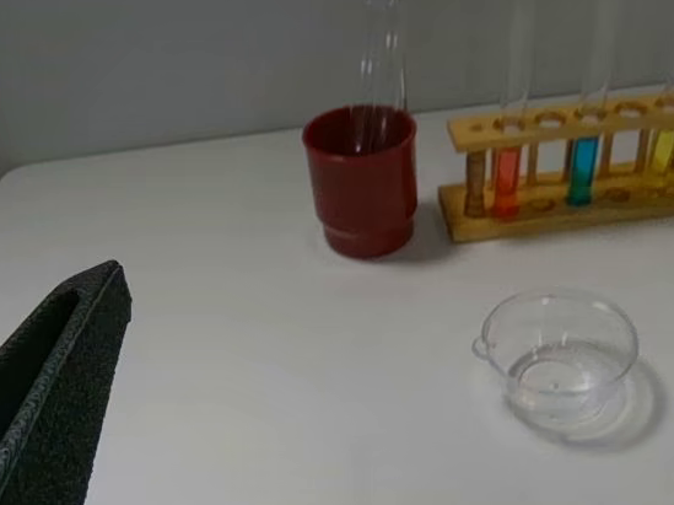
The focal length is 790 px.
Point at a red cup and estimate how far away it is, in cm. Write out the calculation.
Position in the image: (362, 183)
Opposite edges: (358, 107), (361, 257)
Size in pixels = √((361 - 358)² + (257 - 107)²) = 150 px
Real size ≈ 11.1 cm
Distance from the camera = focal length · real size / size in pixels = 790 · 11.1 / 150 = 58.5 cm
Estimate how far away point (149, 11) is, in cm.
68.3
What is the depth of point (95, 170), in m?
0.709
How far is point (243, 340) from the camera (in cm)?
52.4
